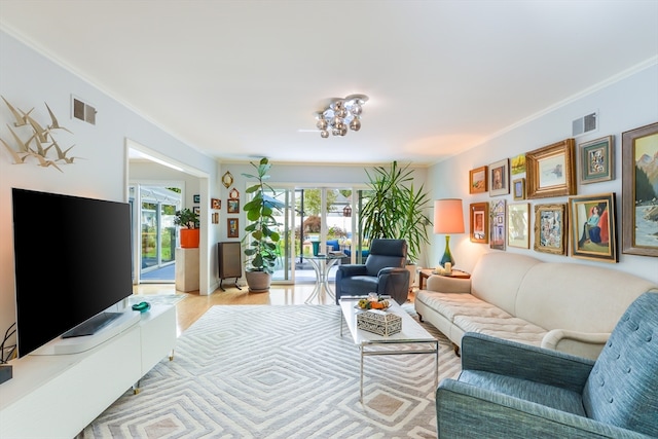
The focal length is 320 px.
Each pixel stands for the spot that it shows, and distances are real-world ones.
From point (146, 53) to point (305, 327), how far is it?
2.99 metres

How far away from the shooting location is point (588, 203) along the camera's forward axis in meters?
2.62

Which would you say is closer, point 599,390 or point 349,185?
point 599,390

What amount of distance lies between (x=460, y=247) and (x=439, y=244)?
2.46 ft

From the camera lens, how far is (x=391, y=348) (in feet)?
9.77

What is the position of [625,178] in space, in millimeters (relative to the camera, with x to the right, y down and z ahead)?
(2167, -300, 2316)

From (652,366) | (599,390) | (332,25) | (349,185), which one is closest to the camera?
(652,366)

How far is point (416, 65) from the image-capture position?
2.21m

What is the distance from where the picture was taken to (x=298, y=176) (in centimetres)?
603

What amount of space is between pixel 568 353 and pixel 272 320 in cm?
300

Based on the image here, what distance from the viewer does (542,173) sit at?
3.17m

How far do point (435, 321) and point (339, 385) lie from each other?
1334 millimetres

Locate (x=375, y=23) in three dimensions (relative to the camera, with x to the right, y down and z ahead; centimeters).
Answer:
(26, -107, 173)

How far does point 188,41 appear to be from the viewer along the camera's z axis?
191 cm

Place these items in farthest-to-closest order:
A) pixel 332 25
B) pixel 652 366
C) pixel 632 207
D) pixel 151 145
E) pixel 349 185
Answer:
pixel 349 185 > pixel 151 145 > pixel 632 207 > pixel 332 25 > pixel 652 366

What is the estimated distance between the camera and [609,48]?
2012 millimetres

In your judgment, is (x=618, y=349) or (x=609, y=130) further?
(x=609, y=130)

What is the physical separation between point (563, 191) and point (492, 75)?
1.32 metres

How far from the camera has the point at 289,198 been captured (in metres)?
6.04

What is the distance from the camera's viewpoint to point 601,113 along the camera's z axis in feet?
8.39

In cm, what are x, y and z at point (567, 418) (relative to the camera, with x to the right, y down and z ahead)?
(83, 70, 111)

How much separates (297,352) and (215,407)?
3.29 ft

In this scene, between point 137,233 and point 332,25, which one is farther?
point 137,233
